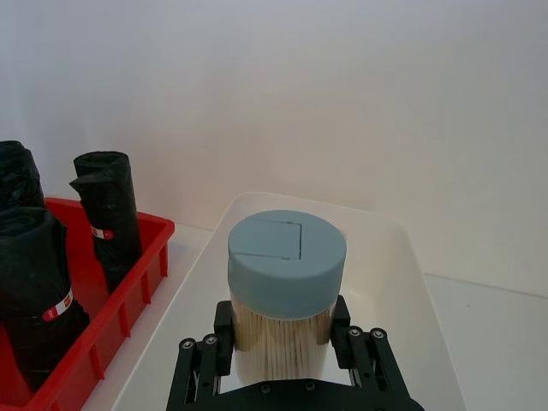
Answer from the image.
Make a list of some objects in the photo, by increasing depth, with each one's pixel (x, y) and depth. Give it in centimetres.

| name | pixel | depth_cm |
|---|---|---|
| black garbage bag roll | [40, 315] | 23.5 |
| red plastic crate | [112, 317] | 28.2 |
| black garbage bag roll | [104, 185] | 30.0 |
| black garbage bag roll | [20, 181] | 31.4 |
| white plastic bin | [384, 286] | 36.9 |

